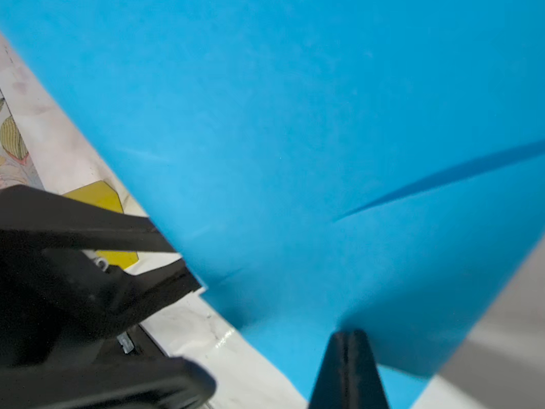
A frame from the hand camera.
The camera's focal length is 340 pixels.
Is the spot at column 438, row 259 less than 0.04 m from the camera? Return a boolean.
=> False
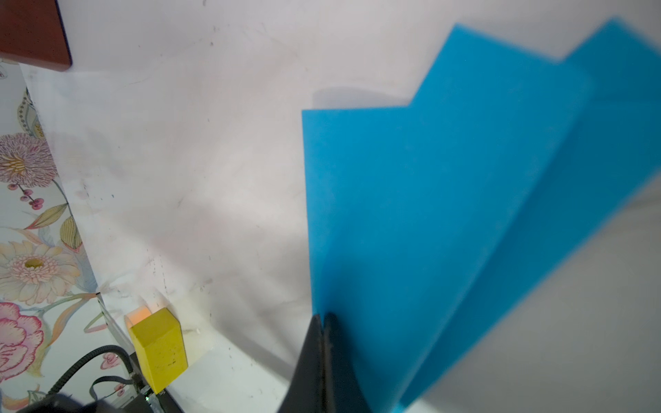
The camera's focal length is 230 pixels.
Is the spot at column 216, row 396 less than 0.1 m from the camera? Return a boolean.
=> False
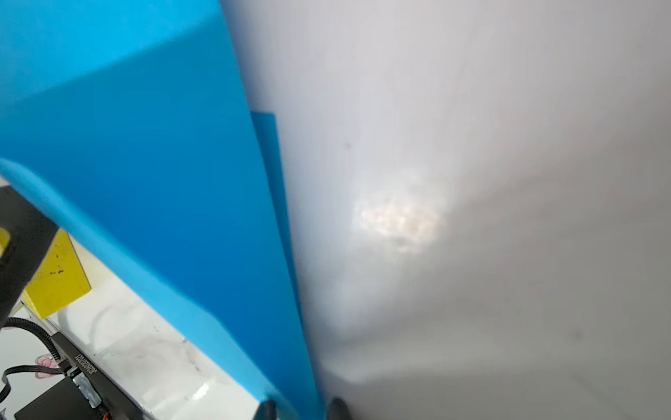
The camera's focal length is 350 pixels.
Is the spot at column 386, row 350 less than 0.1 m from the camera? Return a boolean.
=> True
